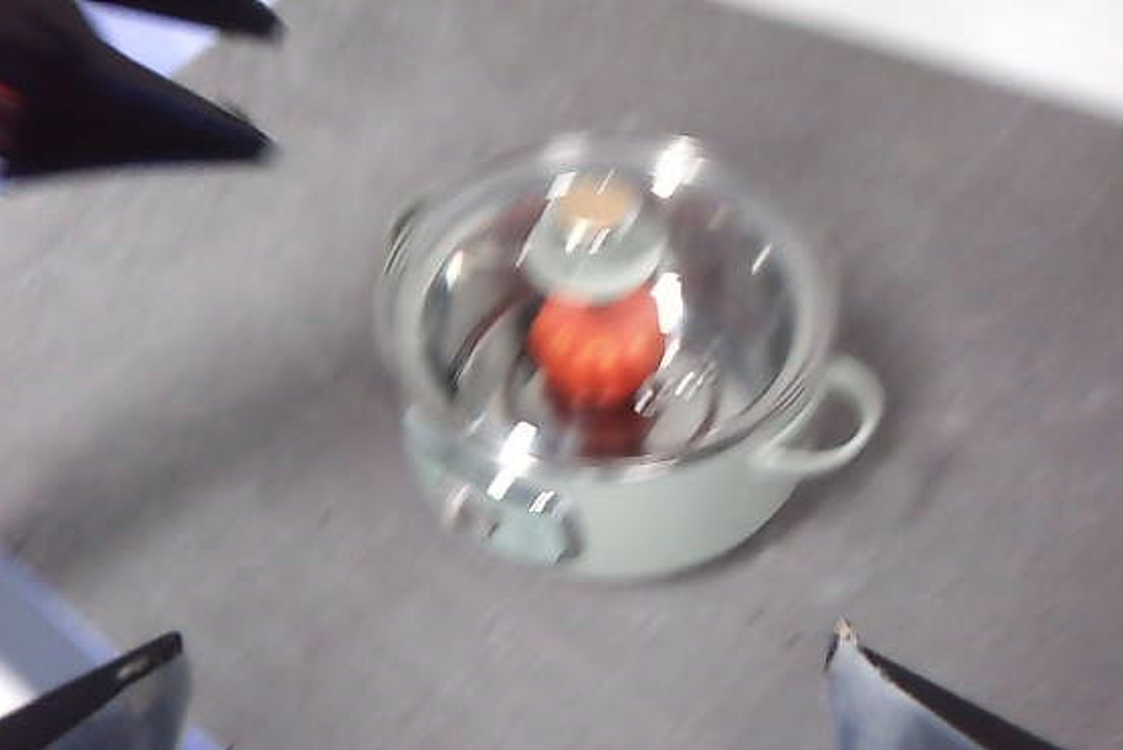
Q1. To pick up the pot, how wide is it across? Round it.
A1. about 9 inches

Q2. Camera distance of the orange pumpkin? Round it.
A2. about 20 inches

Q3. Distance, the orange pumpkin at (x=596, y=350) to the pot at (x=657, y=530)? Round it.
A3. about 4 inches

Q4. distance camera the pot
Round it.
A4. about 19 inches

